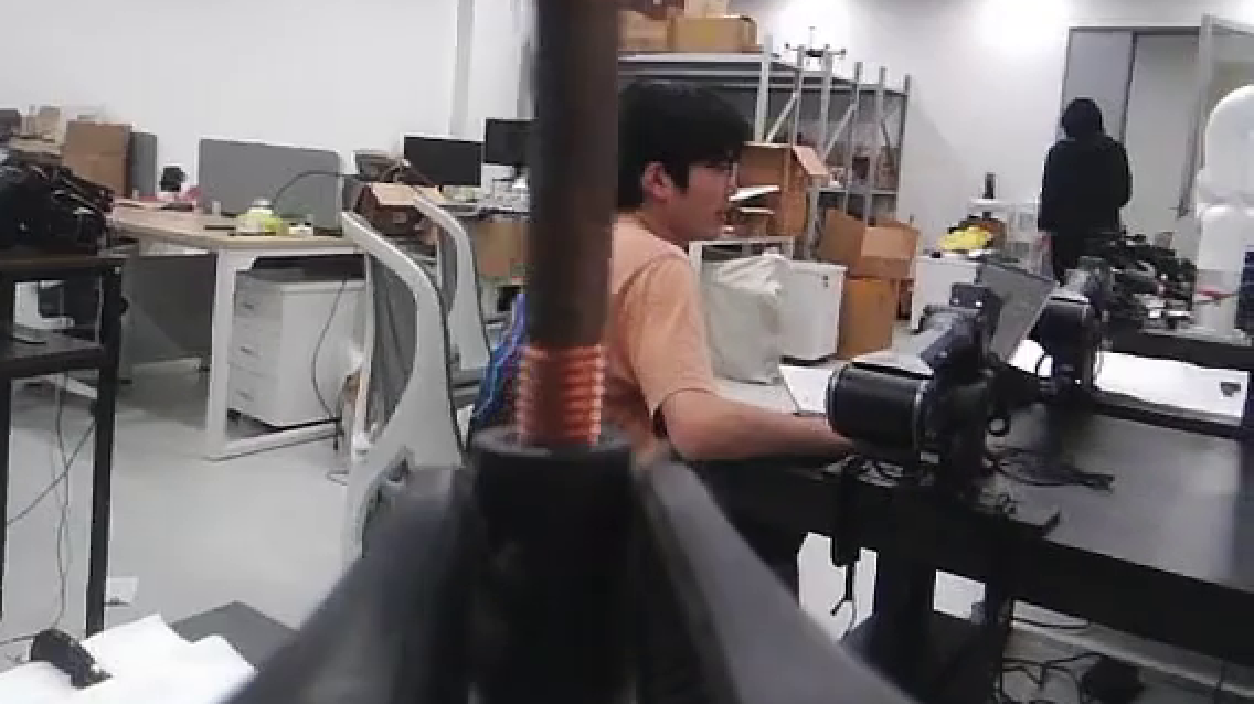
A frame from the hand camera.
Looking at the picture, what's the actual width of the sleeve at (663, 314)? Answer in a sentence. To fit around the sleeve at (663, 314), the fingers should spread 11.9 cm.
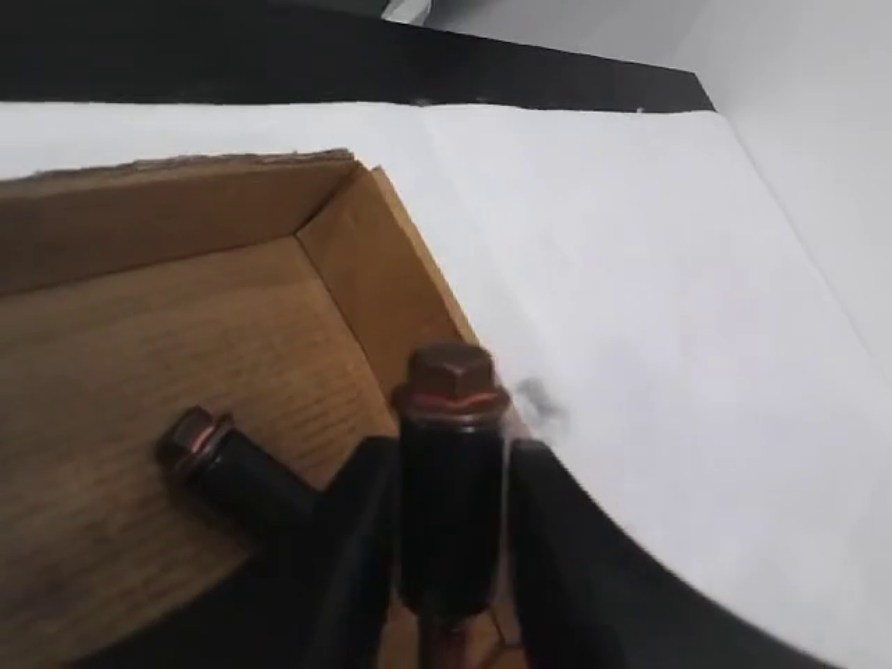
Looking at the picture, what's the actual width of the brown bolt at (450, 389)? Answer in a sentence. To fit around the brown bolt at (450, 389), the fingers should spread 1.5 cm.
